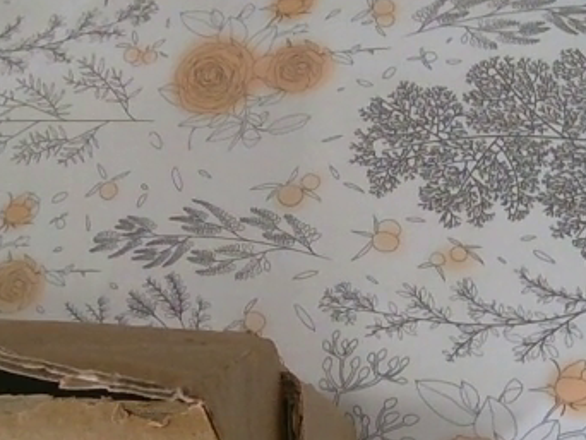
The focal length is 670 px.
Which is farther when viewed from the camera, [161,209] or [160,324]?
[161,209]

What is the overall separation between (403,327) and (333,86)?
120 mm

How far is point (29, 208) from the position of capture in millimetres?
324

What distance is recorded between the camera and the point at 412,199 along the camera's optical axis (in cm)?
29.9

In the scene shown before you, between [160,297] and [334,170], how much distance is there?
0.098 m

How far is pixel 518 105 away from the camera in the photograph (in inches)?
12.13

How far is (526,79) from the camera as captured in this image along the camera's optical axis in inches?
12.28

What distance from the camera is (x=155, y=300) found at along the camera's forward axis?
0.298 meters

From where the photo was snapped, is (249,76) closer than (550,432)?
No

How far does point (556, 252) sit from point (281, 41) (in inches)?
6.36

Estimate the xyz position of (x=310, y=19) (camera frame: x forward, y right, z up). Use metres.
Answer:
(0.340, 0.008, 0.100)

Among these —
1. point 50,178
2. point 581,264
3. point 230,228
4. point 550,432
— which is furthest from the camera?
point 50,178

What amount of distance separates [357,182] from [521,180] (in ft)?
0.227

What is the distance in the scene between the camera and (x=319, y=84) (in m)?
0.326

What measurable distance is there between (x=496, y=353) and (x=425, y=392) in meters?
0.032

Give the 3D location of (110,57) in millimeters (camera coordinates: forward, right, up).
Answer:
(350, -97, 86)

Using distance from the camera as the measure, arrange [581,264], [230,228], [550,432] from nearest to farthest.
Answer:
[550,432]
[581,264]
[230,228]

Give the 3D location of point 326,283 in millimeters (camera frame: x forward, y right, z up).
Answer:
(291, 14, -27)

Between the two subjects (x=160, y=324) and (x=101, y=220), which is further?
(x=101, y=220)

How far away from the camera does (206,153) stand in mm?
321

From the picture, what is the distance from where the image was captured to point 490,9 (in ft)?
1.074

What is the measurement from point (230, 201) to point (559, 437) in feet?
0.544

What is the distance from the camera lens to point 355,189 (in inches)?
11.99
